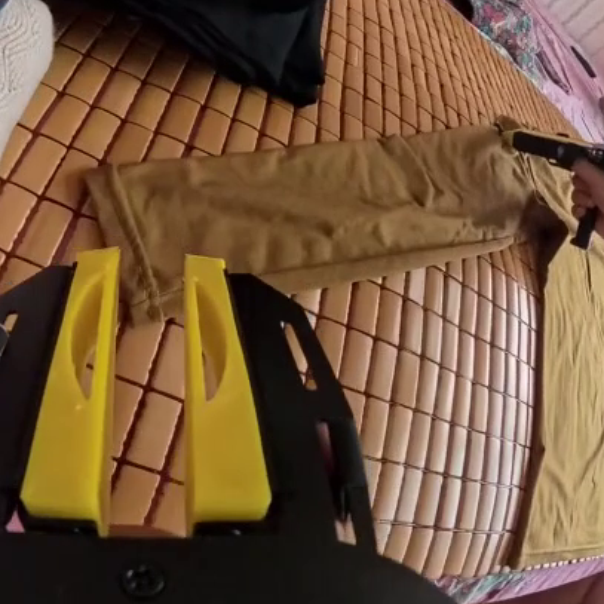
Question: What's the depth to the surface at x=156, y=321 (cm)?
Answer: 20.6 cm

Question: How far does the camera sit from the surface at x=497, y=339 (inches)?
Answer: 14.4 in

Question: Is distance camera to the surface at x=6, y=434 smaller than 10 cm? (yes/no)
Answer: yes

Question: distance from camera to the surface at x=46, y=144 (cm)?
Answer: 19.2 cm

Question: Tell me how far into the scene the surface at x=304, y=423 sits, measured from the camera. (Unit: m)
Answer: 0.082 m

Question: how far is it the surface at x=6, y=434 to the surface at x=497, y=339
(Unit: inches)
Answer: 15.0 in

